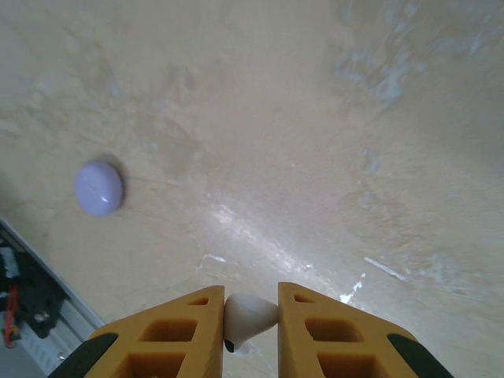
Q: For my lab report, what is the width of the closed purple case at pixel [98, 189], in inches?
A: Somewhere near 1.8 in.
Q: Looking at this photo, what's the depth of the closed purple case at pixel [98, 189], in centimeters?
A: I'd estimate 26.7 cm.
